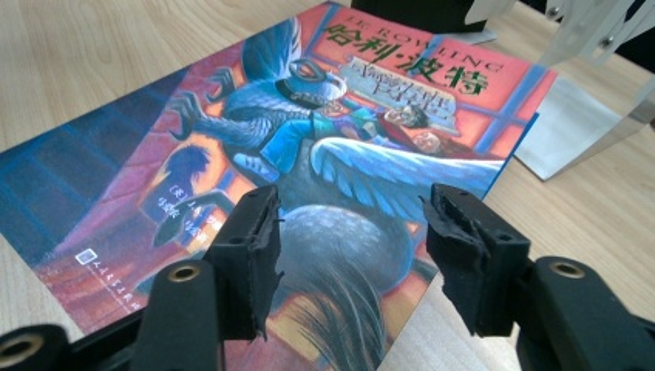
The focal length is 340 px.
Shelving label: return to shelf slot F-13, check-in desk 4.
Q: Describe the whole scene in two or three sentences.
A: A colorful Harry Potter cover with Chinese lettering lies on a pale wood-grain surface, showing a winged creature with riders. Two black gripper fingers reach in from the bottom of the view. Some clear and dark objects stand at the top right.
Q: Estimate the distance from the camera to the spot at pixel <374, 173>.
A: 5.9 in
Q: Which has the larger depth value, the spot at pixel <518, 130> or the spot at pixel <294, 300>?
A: the spot at pixel <518, 130>
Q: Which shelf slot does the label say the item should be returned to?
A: The label says it goes to shelf slot F-13.
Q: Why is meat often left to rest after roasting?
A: Resting lets the juices settle so that less runs out when the meat is cut.
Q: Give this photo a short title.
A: Gripper over a Harry Potter cover
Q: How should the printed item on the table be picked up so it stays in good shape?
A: Gently by an edge, without creasing it
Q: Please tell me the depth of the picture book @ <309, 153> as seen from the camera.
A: 6.1 in
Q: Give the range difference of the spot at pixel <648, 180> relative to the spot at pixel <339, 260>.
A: 4.9 in
